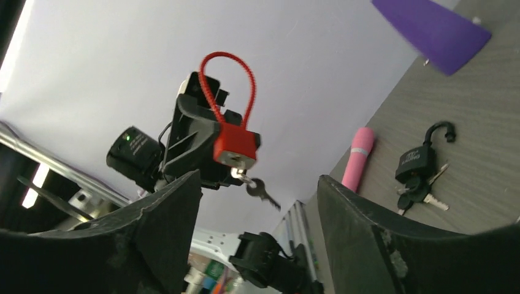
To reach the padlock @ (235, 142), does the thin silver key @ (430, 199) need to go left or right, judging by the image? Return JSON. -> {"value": "left"}
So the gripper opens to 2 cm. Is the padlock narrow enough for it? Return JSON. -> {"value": false}
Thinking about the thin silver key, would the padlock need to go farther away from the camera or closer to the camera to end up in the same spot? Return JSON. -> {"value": "farther"}
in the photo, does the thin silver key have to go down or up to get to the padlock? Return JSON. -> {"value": "up"}
